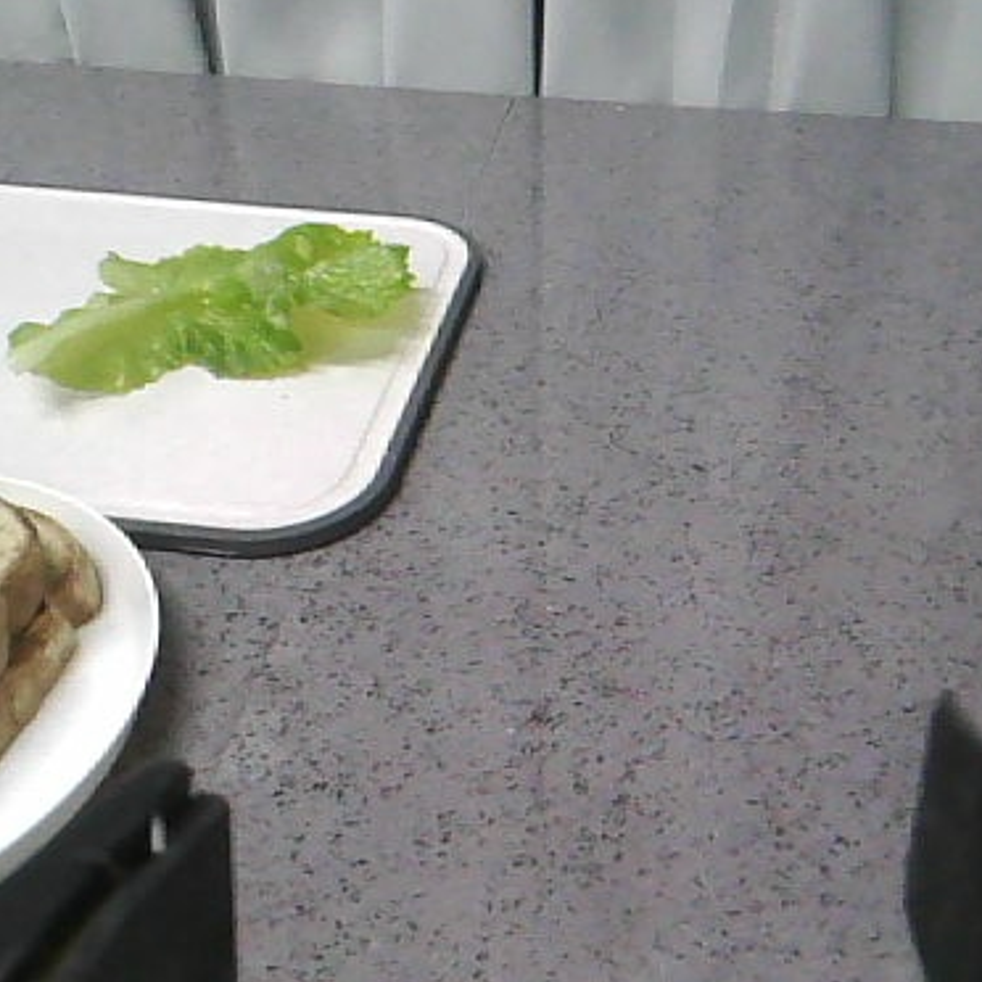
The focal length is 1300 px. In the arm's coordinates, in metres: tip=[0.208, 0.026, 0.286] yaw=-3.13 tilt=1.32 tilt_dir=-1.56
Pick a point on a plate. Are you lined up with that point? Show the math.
Plate: at (46, 777)
Where the gripper would land if it went straight down: below the image
Offset right in the image ≈ -0.132 m
Offset up in the image ≈ 0.154 m
Image right, in the arm's axes = (cos(yaw), sin(yaw)) = (cos(-3.13), sin(-3.13)) = (-1.000, -0.012)
Image up, in the arm's axes = (-sin(yaw), cos(yaw)) = (0.012, -1.000)
Move = offset right · image right + offset up · image up = -0.132 · (-1.000, -0.012) + 0.154 · (0.012, -1.000) = (0.134, -0.152) m
New position = tip + move = (0.208, 0.026) + (0.134, -0.152) = (0.342, -0.126) m
Length of the move = √(0.134² + (-0.152)²) = 0.203 m
Lined up (within 0.02 m)? 0.203 ≥ 0.02, so no
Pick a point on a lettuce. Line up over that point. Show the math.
Lettuce: at (225, 310)
Where the gripper would land if it went straight down: below the image
Offset right in the image ≈ -0.130 m
Offset up in the image ≈ 0.380 m
Image right, in the arm's axes = (cos(yaw), sin(yaw)) = (cos(-3.13), sin(-3.13)) = (-1.000, -0.012)
Image up, in the arm's axes = (-sin(yaw), cos(yaw)) = (0.012, -1.000)
Move = offset right · image right + offset up · image up = -0.130 · (-1.000, -0.012) + 0.380 · (0.012, -1.000) = (0.135, -0.378) m
New position = tip + move = (0.208, 0.026) + (0.135, -0.378) = (0.343, -0.352) m
Length of the move = √(0.135² + (-0.378)²) = 0.401 m
Lined up before the move (within 0.02 m)? 0.401 ≥ 0.02, so no
